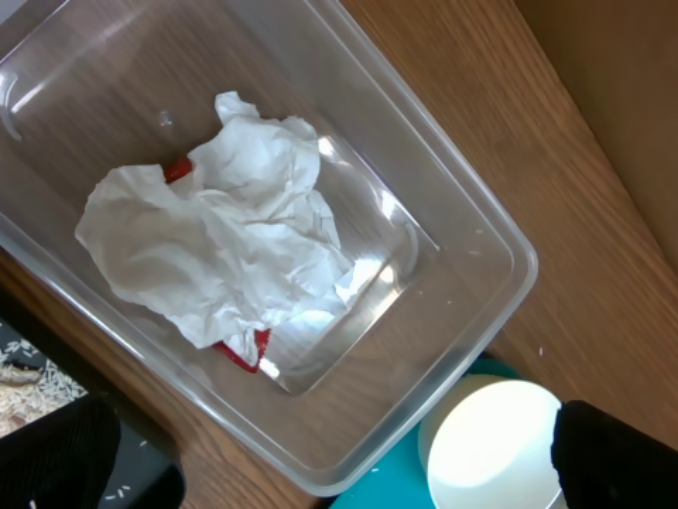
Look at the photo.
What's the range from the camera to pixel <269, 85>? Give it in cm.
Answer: 31.3 centimeters
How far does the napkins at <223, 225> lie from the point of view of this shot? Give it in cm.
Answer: 27.5 centimeters
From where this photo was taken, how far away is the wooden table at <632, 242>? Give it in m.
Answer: 0.408 meters
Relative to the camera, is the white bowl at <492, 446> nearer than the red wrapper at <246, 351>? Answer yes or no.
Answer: No
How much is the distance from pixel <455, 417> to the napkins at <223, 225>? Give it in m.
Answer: 0.210 meters
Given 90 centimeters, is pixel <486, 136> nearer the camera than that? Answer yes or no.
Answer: Yes
